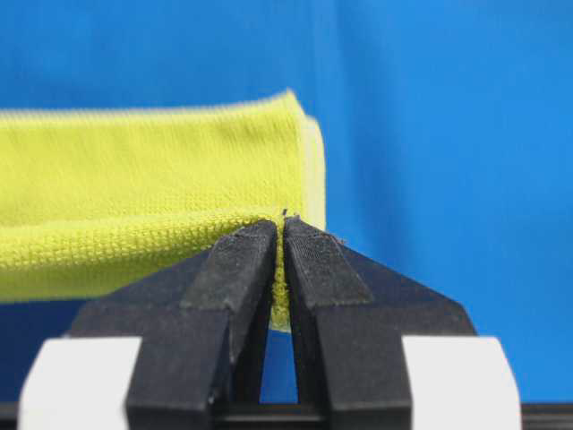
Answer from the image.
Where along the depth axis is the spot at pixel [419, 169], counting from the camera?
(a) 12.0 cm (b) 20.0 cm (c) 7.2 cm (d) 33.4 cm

(b)

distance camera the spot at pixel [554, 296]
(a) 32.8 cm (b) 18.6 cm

(b)

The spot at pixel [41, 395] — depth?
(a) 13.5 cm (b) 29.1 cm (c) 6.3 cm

(c)

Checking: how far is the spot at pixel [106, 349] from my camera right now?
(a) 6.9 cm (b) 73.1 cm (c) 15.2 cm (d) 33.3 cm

(a)

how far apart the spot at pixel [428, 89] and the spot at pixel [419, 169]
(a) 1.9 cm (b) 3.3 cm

(b)

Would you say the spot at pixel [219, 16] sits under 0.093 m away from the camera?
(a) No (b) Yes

(a)

